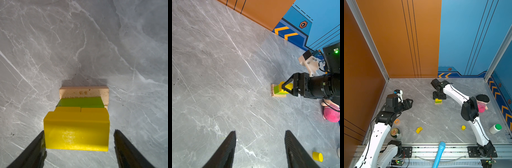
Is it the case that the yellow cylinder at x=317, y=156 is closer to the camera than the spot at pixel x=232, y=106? No
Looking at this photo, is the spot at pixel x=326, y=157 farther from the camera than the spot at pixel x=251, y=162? Yes
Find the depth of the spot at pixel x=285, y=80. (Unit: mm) About 477 millimeters
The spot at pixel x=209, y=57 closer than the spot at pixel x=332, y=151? Yes
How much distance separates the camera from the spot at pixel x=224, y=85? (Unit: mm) About 321 millimeters
